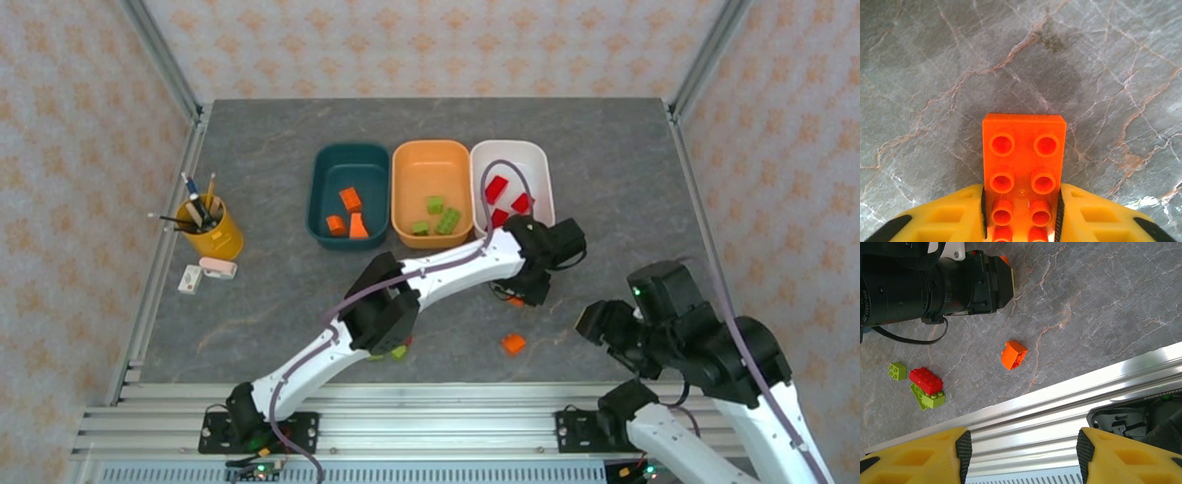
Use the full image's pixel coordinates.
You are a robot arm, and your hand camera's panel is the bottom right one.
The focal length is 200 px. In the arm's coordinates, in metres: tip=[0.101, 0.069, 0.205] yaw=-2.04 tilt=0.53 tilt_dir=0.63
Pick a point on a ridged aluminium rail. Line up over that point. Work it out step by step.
Ridged aluminium rail: at (1061, 402)
Spot straight below the gripper: (1091, 358)
Offset right in the picture ≈ -0.038 m
Offset up in the picture ≈ -0.073 m
Picture right, in the arm's axes = (cos(yaw), sin(yaw)) = (cos(-2.04), sin(-2.04)) = (-0.452, -0.892)
Picture up, in the arm's axes = (-sin(yaw), cos(yaw)) = (0.892, -0.452)
Move = offset right × picture right + offset up × picture up = -0.038 × (-0.452, -0.892) + (-0.073) × (0.892, -0.452) = (-0.048, 0.067) m
Goal = tip + move = (0.101, 0.069) + (-0.048, 0.067) = (0.053, 0.136) m
Length of the move = √((-0.048)² + 0.067²) = 0.082 m
Lined up before the move (within 0.02 m)? 0.082 ≥ 0.02, so no
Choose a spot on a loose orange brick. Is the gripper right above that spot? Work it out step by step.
Loose orange brick: at (1014, 354)
Spot straight below the gripper: (1091, 358)
Offset right in the picture ≈ -0.100 m
Offset up in the picture ≈ 0.002 m
Picture right, in the arm's axes = (cos(yaw), sin(yaw)) = (cos(-2.04), sin(-2.04)) = (-0.452, -0.892)
Picture up, in the arm's axes = (-sin(yaw), cos(yaw)) = (0.892, -0.452)
Move = offset right × picture right + offset up × picture up = -0.100 × (-0.452, -0.892) + 0.002 × (0.892, -0.452) = (0.047, 0.088) m
Goal = tip + move = (0.101, 0.069) + (0.047, 0.088) = (0.148, 0.157) m
Length of the move = √(0.047² + 0.088²) = 0.100 m
Lined up (within 0.02 m)? 0.100 ≥ 0.02, so no
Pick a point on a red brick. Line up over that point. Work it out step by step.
Red brick: at (925, 379)
Spot straight below the gripper: (1091, 358)
Offset right in the picture ≈ -0.302 m
Offset up in the picture ≈ -0.066 m
Picture right, in the arm's axes = (cos(yaw), sin(yaw)) = (cos(-2.04), sin(-2.04)) = (-0.452, -0.892)
Picture up, in the arm's axes = (-sin(yaw), cos(yaw)) = (0.892, -0.452)
Move = offset right × picture right + offset up × picture up = -0.302 × (-0.452, -0.892) + (-0.066) × (0.892, -0.452) = (0.078, 0.299) m
Goal = tip + move = (0.101, 0.069) + (0.078, 0.299) = (0.179, 0.368) m
Length of the move = √(0.078² + 0.299²) = 0.309 m
Lined up before the move (within 0.02 m)? 0.309 ≥ 0.02, so no
